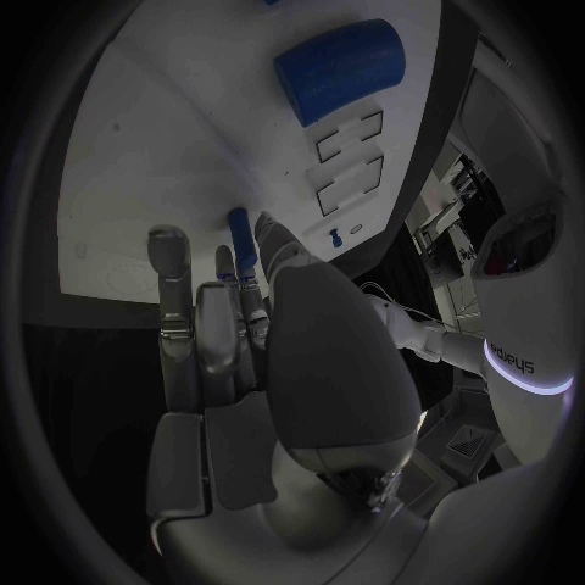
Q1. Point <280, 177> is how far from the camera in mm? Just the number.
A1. 126

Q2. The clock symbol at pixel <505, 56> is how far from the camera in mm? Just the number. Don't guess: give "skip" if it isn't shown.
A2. skip

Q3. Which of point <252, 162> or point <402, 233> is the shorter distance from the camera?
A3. point <252, 162>

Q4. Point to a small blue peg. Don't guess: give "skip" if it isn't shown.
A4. <241, 235>

